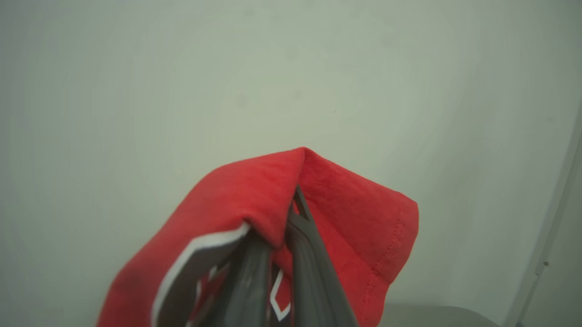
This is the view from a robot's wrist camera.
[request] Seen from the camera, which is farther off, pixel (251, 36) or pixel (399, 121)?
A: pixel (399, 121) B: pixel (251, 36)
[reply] A
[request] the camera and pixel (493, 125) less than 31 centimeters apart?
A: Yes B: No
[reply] B
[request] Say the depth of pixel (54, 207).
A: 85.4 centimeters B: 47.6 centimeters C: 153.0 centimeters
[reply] B
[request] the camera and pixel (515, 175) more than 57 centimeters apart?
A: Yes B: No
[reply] A
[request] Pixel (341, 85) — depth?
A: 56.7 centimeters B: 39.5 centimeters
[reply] A
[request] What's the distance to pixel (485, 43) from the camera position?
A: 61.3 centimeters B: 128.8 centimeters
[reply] A
